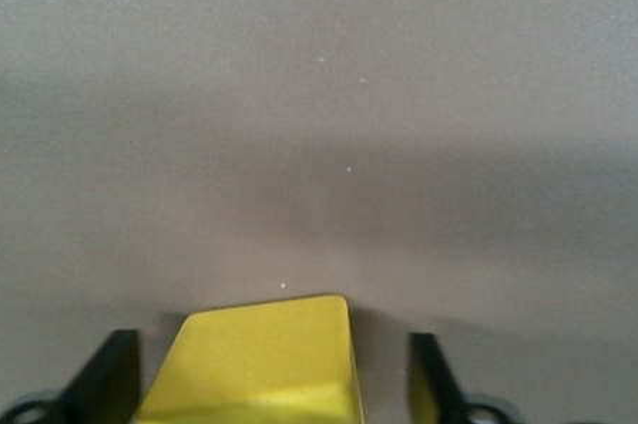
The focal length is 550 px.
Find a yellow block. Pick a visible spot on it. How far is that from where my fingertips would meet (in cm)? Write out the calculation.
Where the fingertips would meet: pixel (279, 354), depth ≈ 16.4 cm
Yellow block: pixel (249, 409), depth ≈ 12.0 cm
Forward = object depth − fingertip depth = 12.0 − 16.4 = -4.4 cm
Right of the fingertips ≈ -0.3 cm
Down from the fingertips ≈ -0.4 cm
Straight-line distance = √(forward² + right² + down²) = √((-4.4)² + (-0.3)² + (-0.4)²) = 4.4 cm
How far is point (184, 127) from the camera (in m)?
0.15
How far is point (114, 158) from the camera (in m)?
0.16
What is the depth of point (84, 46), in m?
0.15
